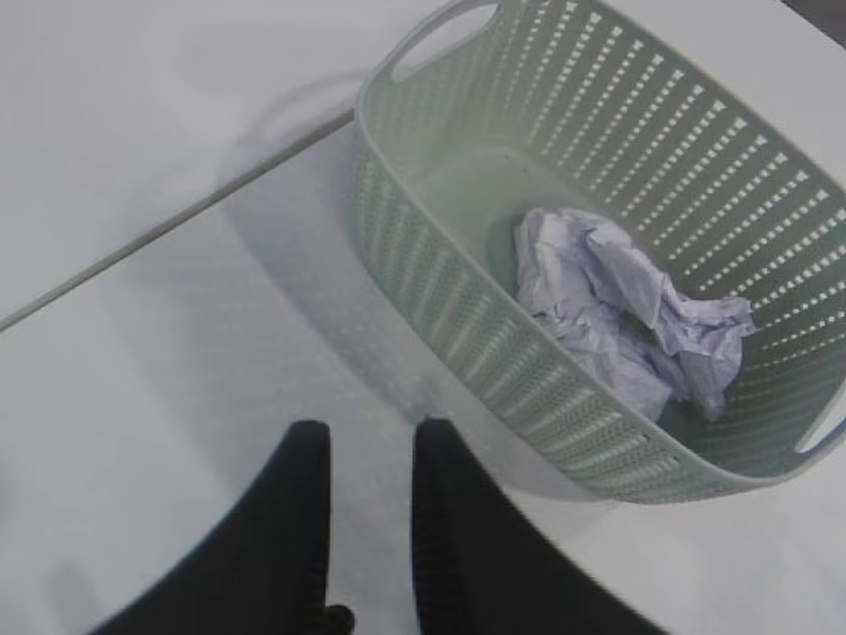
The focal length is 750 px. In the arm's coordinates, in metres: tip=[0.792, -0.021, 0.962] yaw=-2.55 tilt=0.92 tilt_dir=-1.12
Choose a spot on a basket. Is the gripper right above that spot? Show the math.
Basket: at (435, 264)
Spot straight below the gripper: (277, 619)
Error right in the picture ≈ 0.044 m
Error up in the picture ≈ 0.112 m
Picture right, in the arm's axes = (cos(yaw), sin(yaw)) = (cos(-2.55), sin(-2.55)) = (-0.830, -0.558)
Picture up, in the arm's axes = (-sin(yaw), cos(yaw)) = (0.558, -0.830)
Move = error right × picture right + error up × picture up = 0.044 × (-0.830, -0.558) + 0.112 × (0.558, -0.830) = (0.026, -0.118) m
New position = tip + move = (0.792, -0.021) + (0.026, -0.118) = (0.818, -0.139) m
Distance to move = √(0.026² + (-0.118)²) = 0.121 m
Lined up (within 0.02 m)? 0.121 ≥ 0.02, so no
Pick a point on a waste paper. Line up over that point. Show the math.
Waste paper: at (626, 320)
Spot straight below the gripper: (277, 619)
Error right in the picture ≈ 0.149 m
Error up in the picture ≈ 0.126 m
Picture right, in the arm's axes = (cos(yaw), sin(yaw)) = (cos(-2.55), sin(-2.55)) = (-0.830, -0.558)
Picture up, in the arm's axes = (-sin(yaw), cos(yaw)) = (0.558, -0.830)
Move = error right × picture right + error up × picture up = 0.149 × (-0.830, -0.558) + 0.126 × (0.558, -0.830) = (-0.053, -0.188) m
New position = tip + move = (0.792, -0.021) + (-0.053, -0.188) = (0.739, -0.209) m
Distance to move = √((-0.053)² + (-0.188)²) = 0.195 m
Lined up before moving (within 0.02 m)? 0.195 ≥ 0.02, so no
